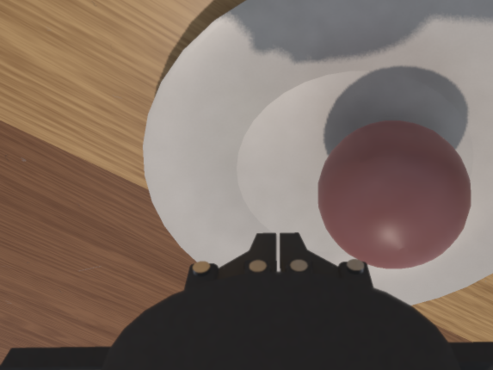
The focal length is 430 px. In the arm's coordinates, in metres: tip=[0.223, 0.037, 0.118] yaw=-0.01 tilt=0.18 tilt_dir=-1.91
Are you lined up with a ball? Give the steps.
Ball: at (394, 194)
Going straight down, the gripper lands at: (287, 107)
Offset right in the picture ≈ 0.043 m
Offset up in the picture ≈ -0.004 m
Picture right, in the arm's axes = (cos(yaw), sin(yaw)) = (cos(-0.01), sin(-0.01)) = (1.000, -0.010)
Picture up, in the arm's axes = (-sin(yaw), cos(yaw)) = (0.010, 1.000)
Move = offset right * picture right + offset up * picture up = 0.043 * (1.000, -0.010) + (-0.004) * (0.010, 1.000) = (0.043, -0.004) m
Target = tip + move = (0.223, 0.037) + (0.043, -0.004) = (0.266, 0.033) m
Distance to move = sqrt(0.043^2 + (-0.004)^2) = 0.043 m
Lined up (within 0.02 m)? 0.043 >= 0.02, so no
